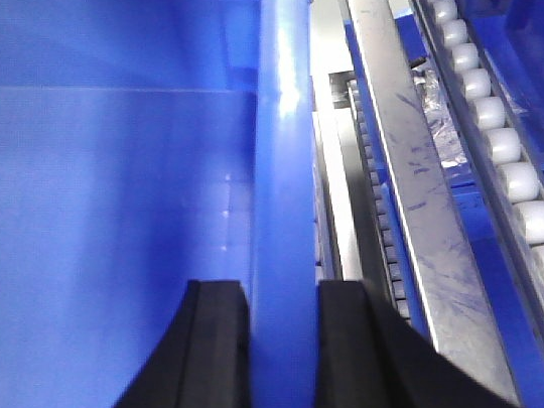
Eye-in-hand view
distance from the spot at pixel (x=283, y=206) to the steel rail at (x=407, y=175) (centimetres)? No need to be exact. 25
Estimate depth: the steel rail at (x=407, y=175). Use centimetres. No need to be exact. 36
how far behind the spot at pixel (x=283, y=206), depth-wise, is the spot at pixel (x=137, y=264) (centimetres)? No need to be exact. 16
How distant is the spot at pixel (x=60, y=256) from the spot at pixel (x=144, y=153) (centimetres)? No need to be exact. 8
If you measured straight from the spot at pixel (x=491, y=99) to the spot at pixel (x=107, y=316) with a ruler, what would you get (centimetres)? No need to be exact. 35
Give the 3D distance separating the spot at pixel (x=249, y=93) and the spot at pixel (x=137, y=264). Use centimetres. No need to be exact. 13
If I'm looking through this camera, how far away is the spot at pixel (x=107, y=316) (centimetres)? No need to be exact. 27
